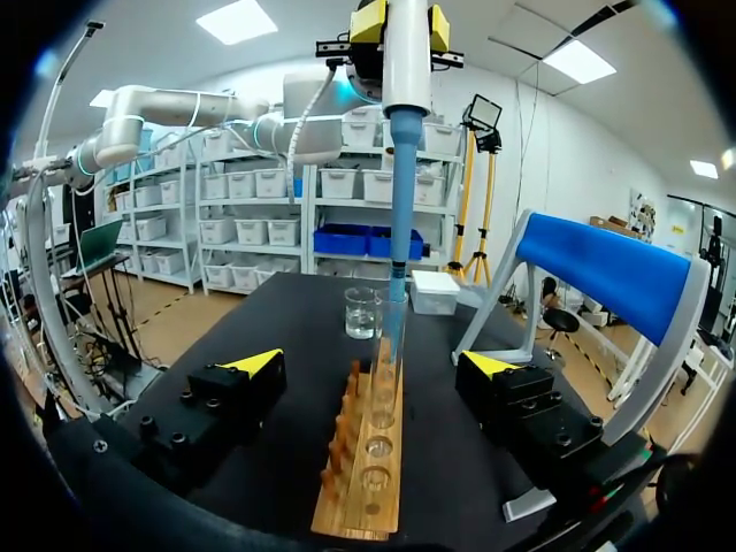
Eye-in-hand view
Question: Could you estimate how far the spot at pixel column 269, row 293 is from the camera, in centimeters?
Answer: 60.3

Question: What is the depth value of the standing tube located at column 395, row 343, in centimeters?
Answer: 14.6

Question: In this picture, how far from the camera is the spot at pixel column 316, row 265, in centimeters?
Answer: 206.3

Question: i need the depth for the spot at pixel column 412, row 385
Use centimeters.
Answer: 33.2

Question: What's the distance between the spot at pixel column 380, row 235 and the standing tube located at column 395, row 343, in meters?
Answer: 2.102

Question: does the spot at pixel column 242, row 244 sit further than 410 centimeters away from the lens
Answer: No.

